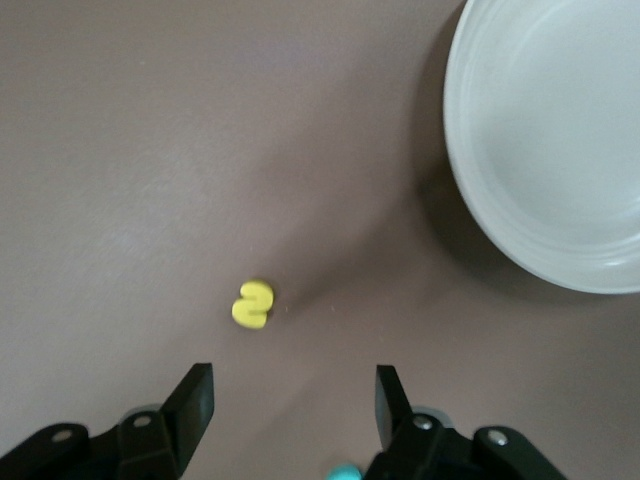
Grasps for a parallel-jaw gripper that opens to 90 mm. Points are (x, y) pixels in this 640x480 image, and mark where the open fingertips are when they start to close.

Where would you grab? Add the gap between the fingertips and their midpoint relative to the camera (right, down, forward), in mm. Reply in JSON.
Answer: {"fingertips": [[212, 294], [295, 307]], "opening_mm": 47, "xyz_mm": [-38, 33, 218]}

